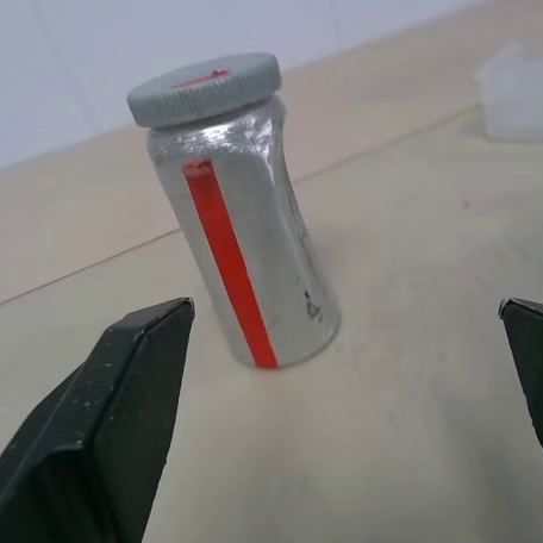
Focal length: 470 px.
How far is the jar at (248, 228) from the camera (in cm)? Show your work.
Physical size: about 12.3 cm
Endpoints: (196, 63), (292, 365)
Size in pixels = sqrt((292 - 196)^2 + (365 - 63)^2) = 317 px
Depth = focal length * physical size / size in pixels = 470 * 12.3 / 317 = 18.2 cm
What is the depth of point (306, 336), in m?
0.196
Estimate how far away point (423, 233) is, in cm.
25.6
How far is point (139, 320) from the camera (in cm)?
8.3
